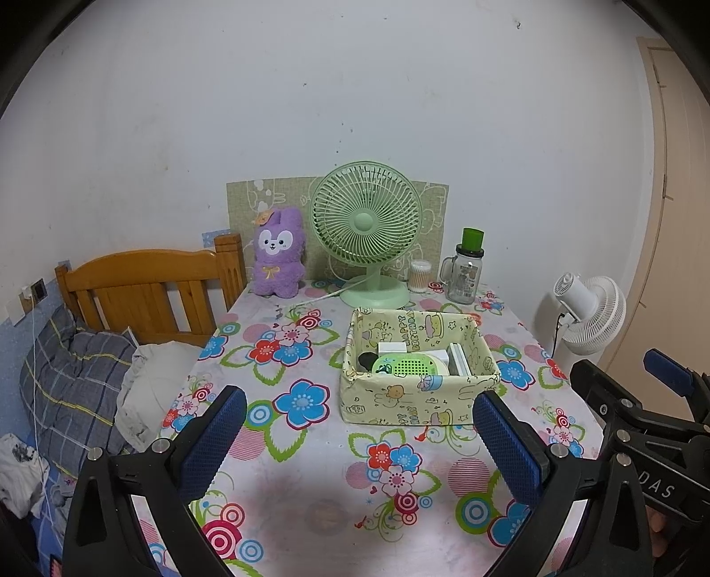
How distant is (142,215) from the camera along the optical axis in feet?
1.990

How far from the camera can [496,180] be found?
2.104 ft

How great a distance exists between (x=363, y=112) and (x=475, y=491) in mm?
775

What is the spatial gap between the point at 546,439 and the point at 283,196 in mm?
760

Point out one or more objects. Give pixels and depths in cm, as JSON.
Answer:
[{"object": "swab pot", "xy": [420, 274], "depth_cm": 68.7}, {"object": "fabric box", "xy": [420, 390], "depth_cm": 30.0}, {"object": "fan", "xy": [368, 230], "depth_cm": 48.5}, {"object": "plush toy", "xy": [277, 254], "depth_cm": 61.9}, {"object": "jar", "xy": [464, 273], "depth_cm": 62.3}]

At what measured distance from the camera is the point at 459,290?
25.34 inches

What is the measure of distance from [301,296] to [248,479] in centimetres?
47.3

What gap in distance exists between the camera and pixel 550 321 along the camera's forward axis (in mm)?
893

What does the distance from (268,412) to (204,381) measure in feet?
0.459

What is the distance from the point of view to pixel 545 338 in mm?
934

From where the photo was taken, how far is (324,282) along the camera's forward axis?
744 mm

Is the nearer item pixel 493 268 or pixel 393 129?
pixel 393 129

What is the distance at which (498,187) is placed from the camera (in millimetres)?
650

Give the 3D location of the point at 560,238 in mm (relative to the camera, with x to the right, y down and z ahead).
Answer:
(700, -249, 728)

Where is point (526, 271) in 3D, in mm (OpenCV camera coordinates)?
(568, -130, 785)

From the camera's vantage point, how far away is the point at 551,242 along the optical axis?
0.736m

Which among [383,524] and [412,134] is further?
[412,134]

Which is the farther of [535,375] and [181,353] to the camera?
[181,353]
